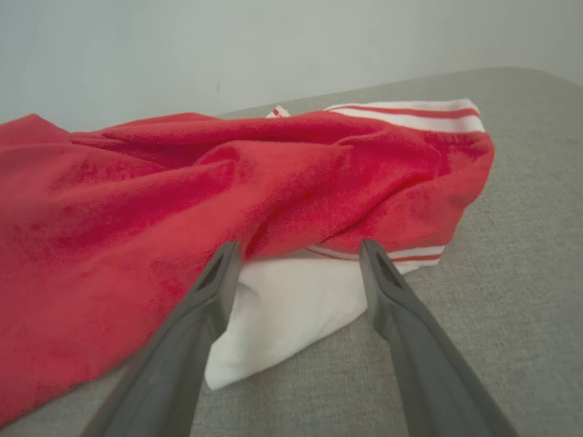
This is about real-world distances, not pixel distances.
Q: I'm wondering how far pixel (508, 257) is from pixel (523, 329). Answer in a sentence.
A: The actual distance between pixel (523, 329) and pixel (508, 257) is close to 4.1 cm.
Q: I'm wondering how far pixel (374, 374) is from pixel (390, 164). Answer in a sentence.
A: The actual distance between pixel (390, 164) and pixel (374, 374) is close to 9.8 cm.
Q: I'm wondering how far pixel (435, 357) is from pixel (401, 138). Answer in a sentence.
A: The actual distance between pixel (401, 138) and pixel (435, 357) is close to 10.9 cm.
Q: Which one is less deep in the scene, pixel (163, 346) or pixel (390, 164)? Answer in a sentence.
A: Weighing pixel (163, 346) against pixel (390, 164) for camera distance, the nearer is pixel (163, 346).
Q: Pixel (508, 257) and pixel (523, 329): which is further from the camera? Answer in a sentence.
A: Comparing pixel (508, 257) with pixel (523, 329), the object at greater depth is pixel (508, 257).
